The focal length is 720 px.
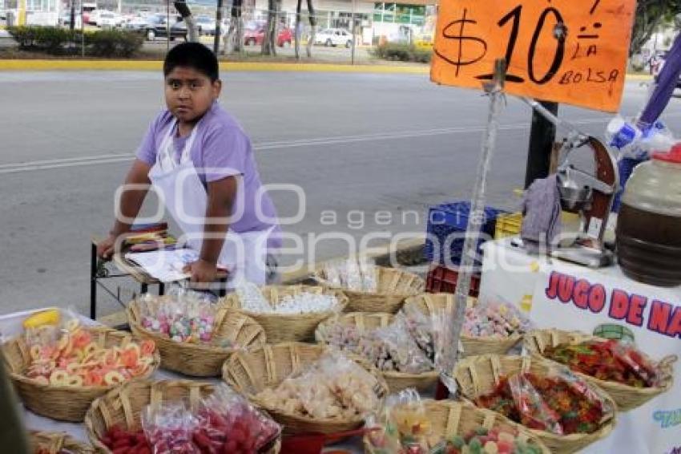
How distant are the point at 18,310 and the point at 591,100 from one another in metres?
3.37

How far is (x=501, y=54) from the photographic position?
2283 mm

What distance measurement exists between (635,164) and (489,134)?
2.40 m

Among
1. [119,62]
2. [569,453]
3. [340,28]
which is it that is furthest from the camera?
[340,28]

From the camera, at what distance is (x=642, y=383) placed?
92.4 inches

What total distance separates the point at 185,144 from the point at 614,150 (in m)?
2.55

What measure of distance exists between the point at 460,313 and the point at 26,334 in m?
1.33

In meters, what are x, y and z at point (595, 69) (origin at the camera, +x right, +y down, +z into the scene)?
(0.82, -0.51, 2.32)

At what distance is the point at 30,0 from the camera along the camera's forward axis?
29641 mm

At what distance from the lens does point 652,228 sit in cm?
274

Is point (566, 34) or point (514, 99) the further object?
point (514, 99)

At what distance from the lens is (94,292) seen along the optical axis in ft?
11.2

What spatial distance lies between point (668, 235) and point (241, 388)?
170 centimetres

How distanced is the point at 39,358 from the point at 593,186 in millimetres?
2216

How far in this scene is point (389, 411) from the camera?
195 cm

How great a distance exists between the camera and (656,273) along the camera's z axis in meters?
2.74

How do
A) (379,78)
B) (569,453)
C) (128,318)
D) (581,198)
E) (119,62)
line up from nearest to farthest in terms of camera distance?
(569,453), (128,318), (581,198), (119,62), (379,78)

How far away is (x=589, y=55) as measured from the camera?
2.30 metres

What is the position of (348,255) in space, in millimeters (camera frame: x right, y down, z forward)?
(67, 225, 5723)

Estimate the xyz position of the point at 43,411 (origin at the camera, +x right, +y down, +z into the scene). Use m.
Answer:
(-0.80, 0.50, 1.96)

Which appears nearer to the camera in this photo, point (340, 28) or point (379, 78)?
point (379, 78)

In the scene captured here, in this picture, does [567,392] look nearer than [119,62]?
Yes

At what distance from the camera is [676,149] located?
2762 mm
